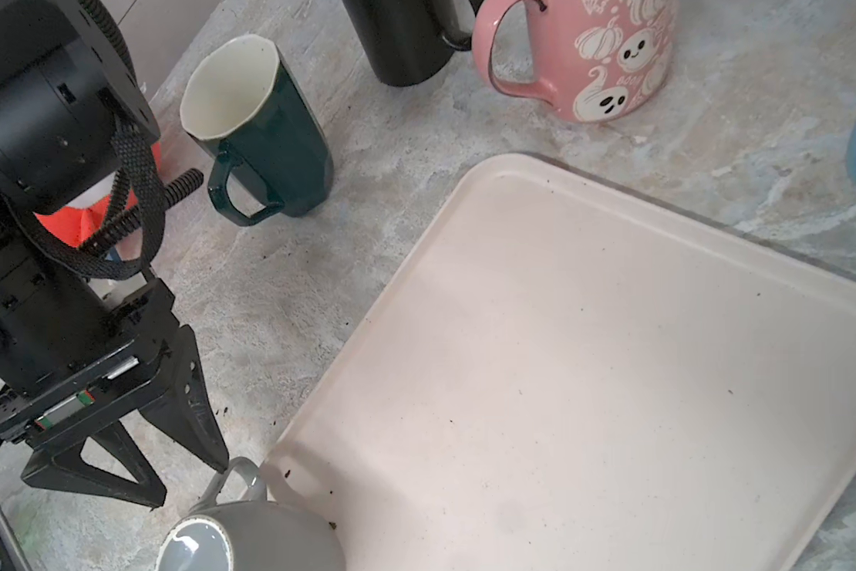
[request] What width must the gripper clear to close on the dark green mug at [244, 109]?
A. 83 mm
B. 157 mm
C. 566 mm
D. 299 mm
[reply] A
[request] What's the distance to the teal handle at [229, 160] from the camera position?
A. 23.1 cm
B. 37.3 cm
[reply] B
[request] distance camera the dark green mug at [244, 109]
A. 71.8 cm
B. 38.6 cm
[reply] B
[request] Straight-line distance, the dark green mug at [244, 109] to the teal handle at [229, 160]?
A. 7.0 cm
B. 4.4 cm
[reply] B
